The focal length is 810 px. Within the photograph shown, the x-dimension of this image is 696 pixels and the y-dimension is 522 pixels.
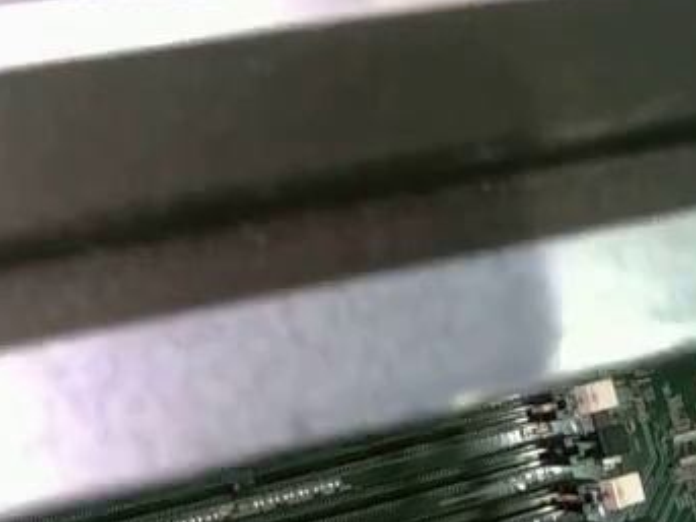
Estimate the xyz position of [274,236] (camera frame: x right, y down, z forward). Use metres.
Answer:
(-0.003, -0.001, 0.035)

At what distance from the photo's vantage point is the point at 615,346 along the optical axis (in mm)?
37

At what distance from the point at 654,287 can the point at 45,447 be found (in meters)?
0.03

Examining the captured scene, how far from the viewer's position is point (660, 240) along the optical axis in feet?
0.13

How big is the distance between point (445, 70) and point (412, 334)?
0.040ft

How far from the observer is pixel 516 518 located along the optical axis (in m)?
0.18

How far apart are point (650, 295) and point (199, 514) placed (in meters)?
0.15

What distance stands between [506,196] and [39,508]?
0.02 m

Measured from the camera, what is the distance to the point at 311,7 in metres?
0.23

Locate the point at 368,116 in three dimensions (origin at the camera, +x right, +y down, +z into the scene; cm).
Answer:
(0.1, -0.6, 3.6)

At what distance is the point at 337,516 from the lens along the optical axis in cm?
17.4

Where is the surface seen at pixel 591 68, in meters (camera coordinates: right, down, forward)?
(0.012, -0.009, 0.038)

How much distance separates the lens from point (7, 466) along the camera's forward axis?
0.03 meters

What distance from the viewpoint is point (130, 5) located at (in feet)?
0.73

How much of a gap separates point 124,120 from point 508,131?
17 mm

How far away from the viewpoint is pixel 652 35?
0.04 meters

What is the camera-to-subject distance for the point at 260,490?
0.17m

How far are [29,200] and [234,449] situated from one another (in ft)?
0.04
